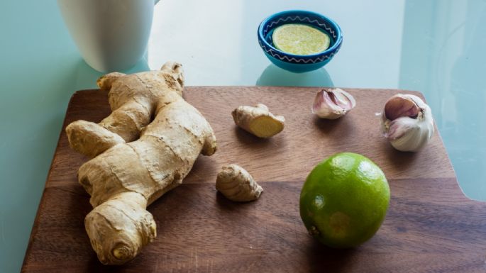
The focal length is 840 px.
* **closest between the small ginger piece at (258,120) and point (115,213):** Point (115,213)
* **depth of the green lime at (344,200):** 53 cm
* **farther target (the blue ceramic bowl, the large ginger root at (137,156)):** The blue ceramic bowl
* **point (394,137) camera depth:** 61 cm
